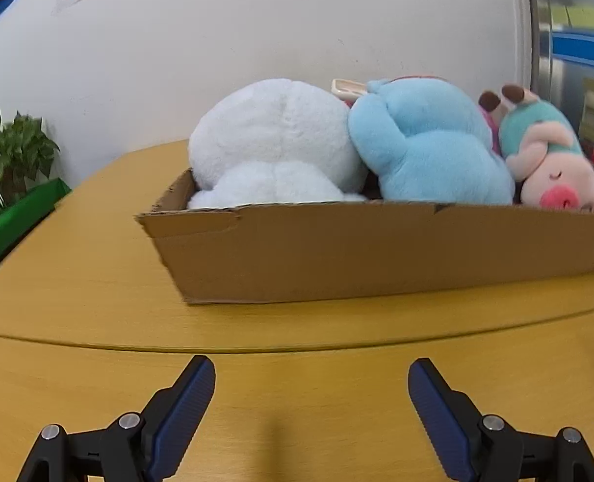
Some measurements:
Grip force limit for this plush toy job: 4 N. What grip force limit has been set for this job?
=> The grip force limit is 4 N.
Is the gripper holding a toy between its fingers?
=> No, it's empty
am i right that the spot at pixel (292, 54) is further from camera than the spot at pixel (129, 385)
Yes or no?
=> Yes
How far does the spot at pixel (415, 302) lie from the point of view of this shot? In inches, please. A rough figure will do.
=> 8
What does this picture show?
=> A two-fingered gripper is open over a yellow wooden surface, facing a cardboard box of plush toys, with a green plant off to the left.
Which is closer: the toy-filled cardboard box seen at (377, 252), the spot at pixel (196, 460)?
=> spot at pixel (196, 460)
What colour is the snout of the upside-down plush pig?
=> Bright pink
